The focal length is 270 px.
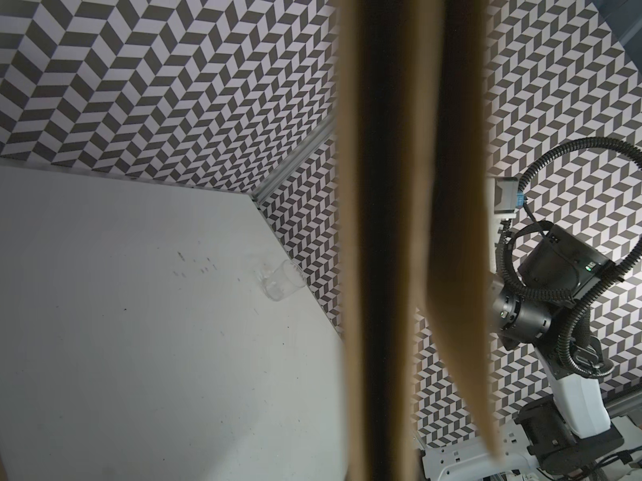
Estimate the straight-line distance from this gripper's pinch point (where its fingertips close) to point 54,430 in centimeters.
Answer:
39.3

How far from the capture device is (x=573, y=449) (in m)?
0.304

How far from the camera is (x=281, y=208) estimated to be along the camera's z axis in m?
0.870

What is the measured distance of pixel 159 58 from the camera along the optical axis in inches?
17.84

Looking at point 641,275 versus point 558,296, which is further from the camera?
point 641,275

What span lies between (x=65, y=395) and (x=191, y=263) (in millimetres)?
261

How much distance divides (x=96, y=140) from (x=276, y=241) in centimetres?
40.1

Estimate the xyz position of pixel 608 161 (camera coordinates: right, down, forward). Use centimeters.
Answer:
(63.8, -17.1, 50.6)

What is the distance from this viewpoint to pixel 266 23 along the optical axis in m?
0.482

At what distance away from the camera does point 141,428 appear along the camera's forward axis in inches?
14.41

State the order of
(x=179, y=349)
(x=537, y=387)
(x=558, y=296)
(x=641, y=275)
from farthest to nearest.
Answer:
(x=537, y=387) > (x=641, y=275) > (x=179, y=349) > (x=558, y=296)

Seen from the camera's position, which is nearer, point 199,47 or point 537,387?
point 199,47

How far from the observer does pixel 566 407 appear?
0.928ft

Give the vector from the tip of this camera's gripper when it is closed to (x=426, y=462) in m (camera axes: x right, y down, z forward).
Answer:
(0.173, 0.325, 0.353)

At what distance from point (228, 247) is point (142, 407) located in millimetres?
336

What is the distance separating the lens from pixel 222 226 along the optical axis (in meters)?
0.682

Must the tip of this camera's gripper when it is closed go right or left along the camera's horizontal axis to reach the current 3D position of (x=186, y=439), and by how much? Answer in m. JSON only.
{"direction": "left", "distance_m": 0.196}

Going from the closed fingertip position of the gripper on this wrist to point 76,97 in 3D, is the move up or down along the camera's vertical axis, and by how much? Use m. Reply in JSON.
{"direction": "up", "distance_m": 0.235}

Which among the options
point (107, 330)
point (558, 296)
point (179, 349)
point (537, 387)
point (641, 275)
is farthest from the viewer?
point (537, 387)

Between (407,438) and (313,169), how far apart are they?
0.789m

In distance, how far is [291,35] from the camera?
52.1cm

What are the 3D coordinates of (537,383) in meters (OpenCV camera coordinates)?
(0.567, 0.352, 0.597)

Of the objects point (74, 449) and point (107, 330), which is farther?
point (107, 330)

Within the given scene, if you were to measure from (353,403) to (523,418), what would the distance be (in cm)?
49.4

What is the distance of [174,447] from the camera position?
14.71 inches

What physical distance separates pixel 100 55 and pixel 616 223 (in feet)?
3.159

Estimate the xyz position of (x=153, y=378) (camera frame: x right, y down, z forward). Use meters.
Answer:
(-0.226, 0.181, 0.409)
